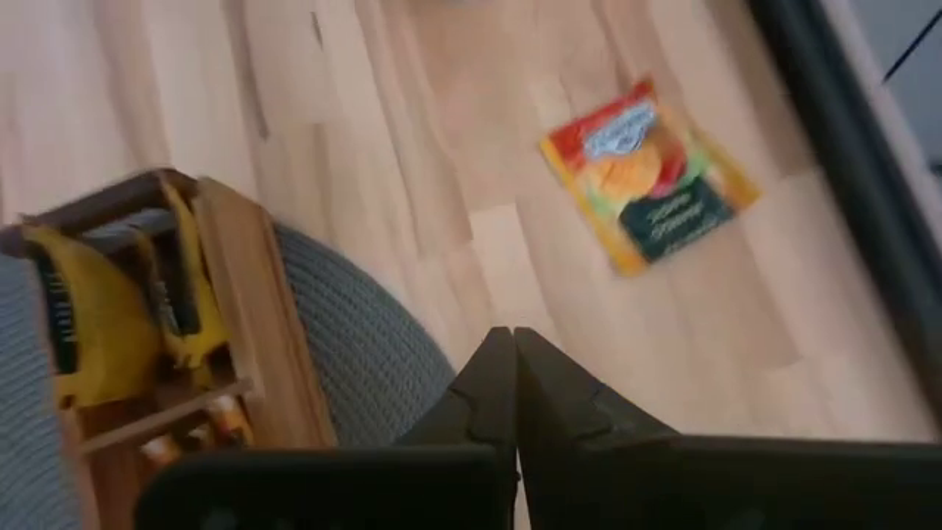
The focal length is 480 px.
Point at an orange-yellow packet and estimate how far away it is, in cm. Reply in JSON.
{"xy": [655, 183], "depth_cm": 21.0}
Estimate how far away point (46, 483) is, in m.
0.220
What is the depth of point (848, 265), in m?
0.202
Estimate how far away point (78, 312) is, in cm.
15.9
